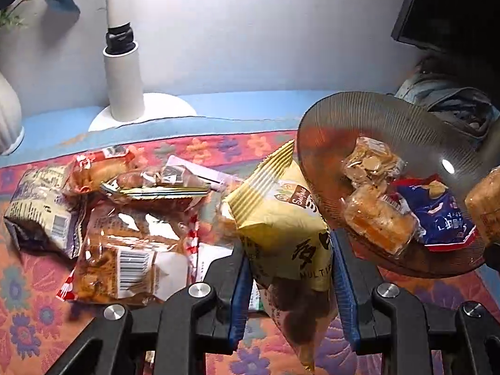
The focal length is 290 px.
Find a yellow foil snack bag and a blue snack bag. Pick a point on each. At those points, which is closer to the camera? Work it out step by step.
Yellow foil snack bag: pixel (281, 228), depth ≈ 9.1 cm
Blue snack bag: pixel (429, 199), depth ≈ 30.2 cm
Compare the depths: 9.1 < 30.2
Closer to the camera: yellow foil snack bag
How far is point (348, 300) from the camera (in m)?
0.079
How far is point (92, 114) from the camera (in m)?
0.362
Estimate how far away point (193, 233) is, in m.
0.245
